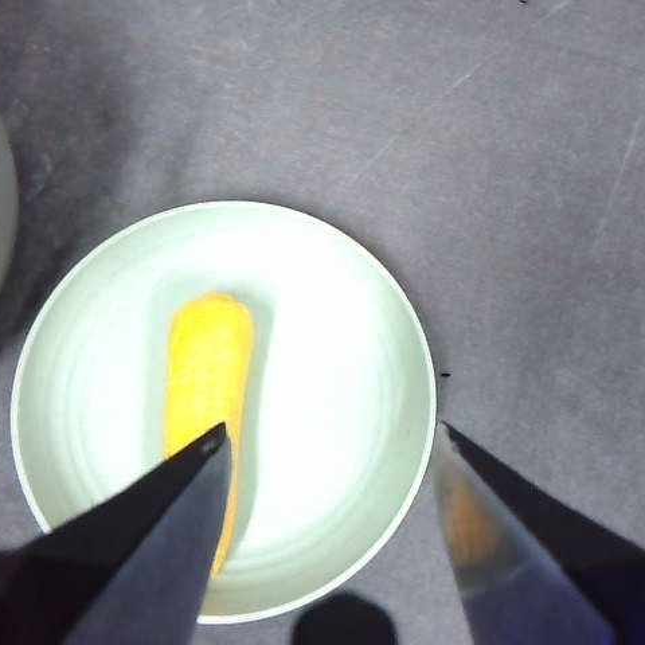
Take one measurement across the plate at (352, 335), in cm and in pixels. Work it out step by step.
Actual size ≈ 20.4 cm
Edge pixels: (52, 294), (407, 511)
Apparent size = sqrt((407 - 52)^2 + (511 - 294)^2) = 416 px
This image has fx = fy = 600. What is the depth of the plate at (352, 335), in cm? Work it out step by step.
Depth = focal length * actual size / apparent size = 600 * 20.4 / 416 = 29.4 cm
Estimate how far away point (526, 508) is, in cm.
9.3
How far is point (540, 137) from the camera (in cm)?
36.7
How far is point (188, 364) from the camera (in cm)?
28.1
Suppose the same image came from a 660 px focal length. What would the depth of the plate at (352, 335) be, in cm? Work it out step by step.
Depth = focal length * actual size / apparent size = 660 * 20.4 / 416 = 32.4 cm
